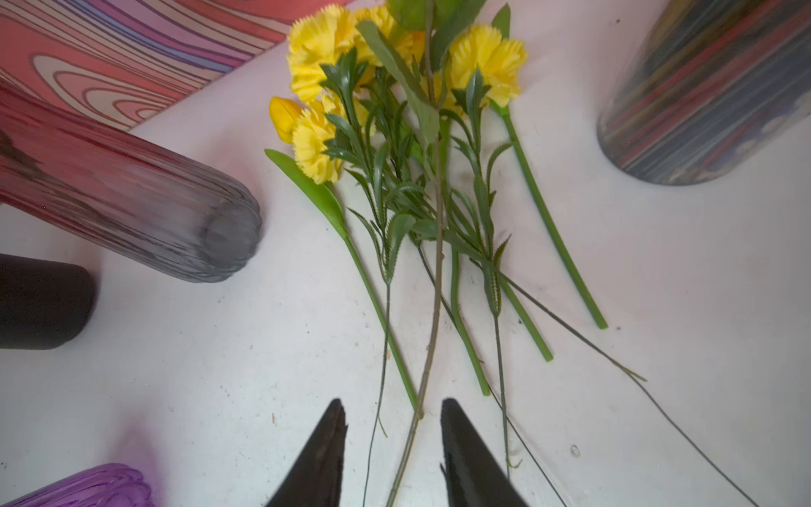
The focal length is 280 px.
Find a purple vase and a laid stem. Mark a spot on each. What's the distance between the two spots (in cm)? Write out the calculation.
Purple vase: pixel (111, 484), depth: about 24.2 cm
Laid stem: pixel (502, 111), depth: about 22.9 cm
Difference across the image: about 43.9 cm
Depth difference = 24.2 - 22.9 = 1.3 cm
Straight-line distance = sqrt(difference across the image^2 + depth difference^2) = sqrt(43.9^2 + 1.3^2) = 43.9 cm
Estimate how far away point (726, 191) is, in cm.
17.4
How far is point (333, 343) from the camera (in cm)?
23.7
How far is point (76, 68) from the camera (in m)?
0.394
